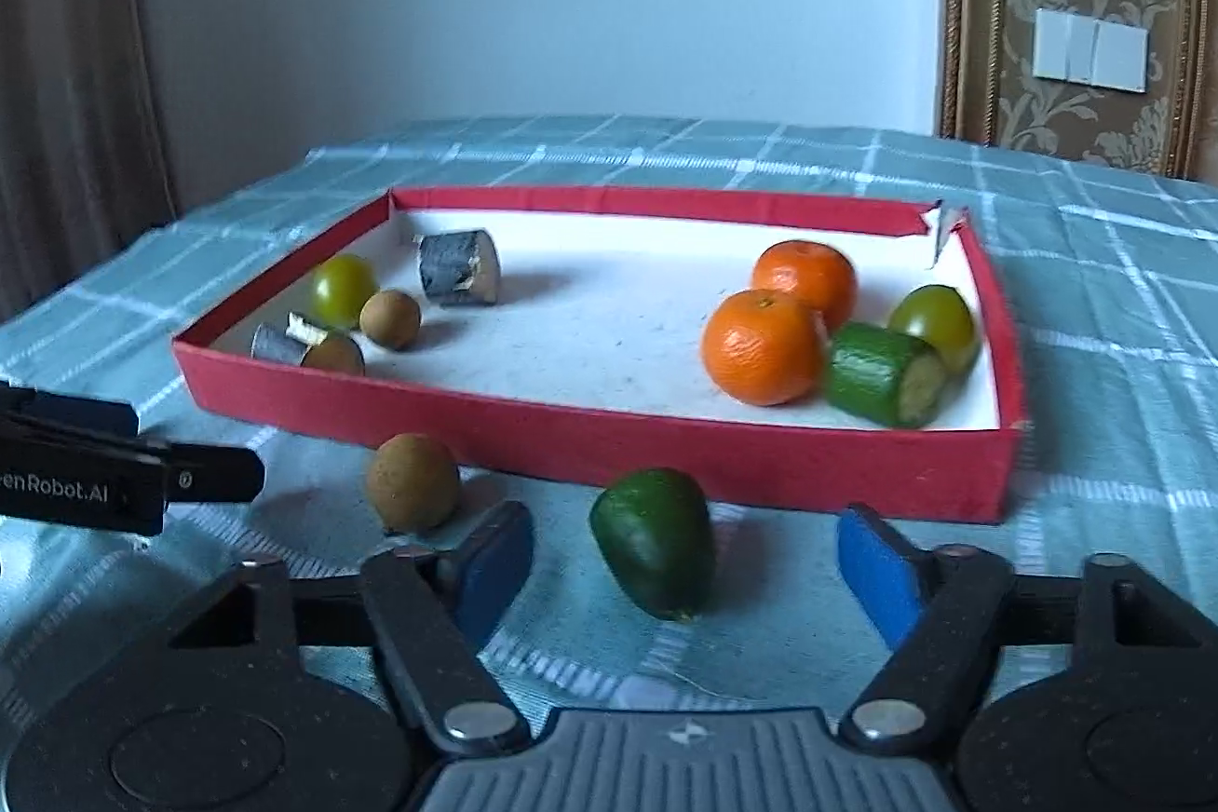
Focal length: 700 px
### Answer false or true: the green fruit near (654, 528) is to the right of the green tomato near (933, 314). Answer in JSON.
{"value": "false"}

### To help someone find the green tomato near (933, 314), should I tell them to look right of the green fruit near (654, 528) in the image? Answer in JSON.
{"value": "yes"}

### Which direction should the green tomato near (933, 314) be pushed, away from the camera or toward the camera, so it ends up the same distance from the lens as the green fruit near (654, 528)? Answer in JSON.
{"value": "toward the camera"}

